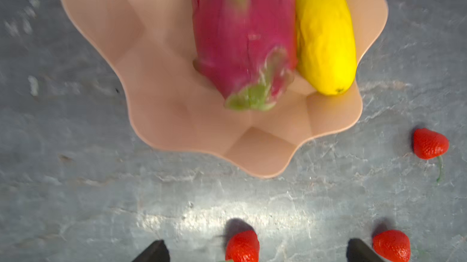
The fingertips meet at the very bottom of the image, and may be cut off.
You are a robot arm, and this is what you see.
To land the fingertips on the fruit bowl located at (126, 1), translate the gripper 4 inches to the left, 4 inches up and 5 inches forward.
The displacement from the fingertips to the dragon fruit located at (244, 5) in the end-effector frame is 0 inches to the left, 4 inches up and 4 inches forward.
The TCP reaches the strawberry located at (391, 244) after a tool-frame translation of 7 inches to the right, 6 inches down and 4 inches forward.
